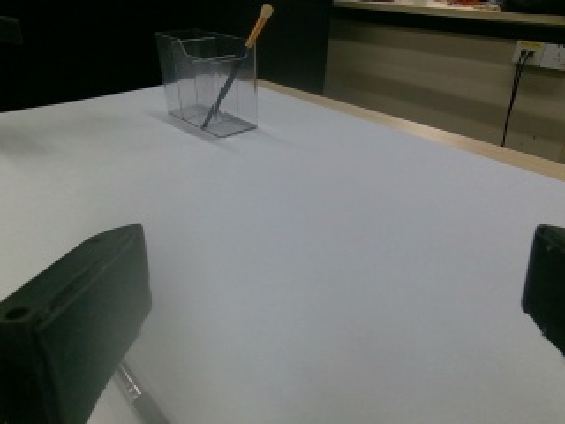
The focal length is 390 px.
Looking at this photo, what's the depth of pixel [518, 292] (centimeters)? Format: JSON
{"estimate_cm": 23.3}

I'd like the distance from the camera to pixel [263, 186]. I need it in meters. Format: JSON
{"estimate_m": 0.355}

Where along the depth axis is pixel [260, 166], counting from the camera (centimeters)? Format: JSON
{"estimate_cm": 38.8}

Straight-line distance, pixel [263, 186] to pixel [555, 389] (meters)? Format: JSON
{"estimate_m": 0.255}

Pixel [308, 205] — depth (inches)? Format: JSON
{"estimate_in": 12.8}

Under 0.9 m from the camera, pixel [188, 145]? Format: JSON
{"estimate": true}

